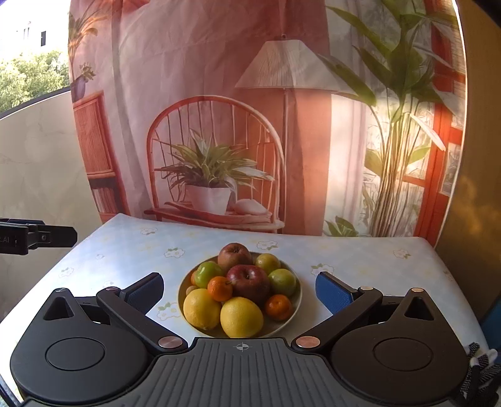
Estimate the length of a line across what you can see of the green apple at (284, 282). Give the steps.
Real span ≈ 4.0 cm
Edges: (271, 286), (296, 279)
Apparent span = √((296 - 271)² + (286 - 279)²) = 26 px
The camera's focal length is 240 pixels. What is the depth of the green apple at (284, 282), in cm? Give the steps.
Depth = focal length · real span / apparent span = 240 · 4.0 / 26 = 36.9 cm
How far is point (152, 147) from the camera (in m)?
0.63
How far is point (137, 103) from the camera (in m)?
0.57
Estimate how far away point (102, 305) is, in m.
0.07
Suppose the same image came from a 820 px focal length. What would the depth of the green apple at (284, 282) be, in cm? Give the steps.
Depth = focal length · real span / apparent span = 820 · 4.0 / 26 = 126.2 cm
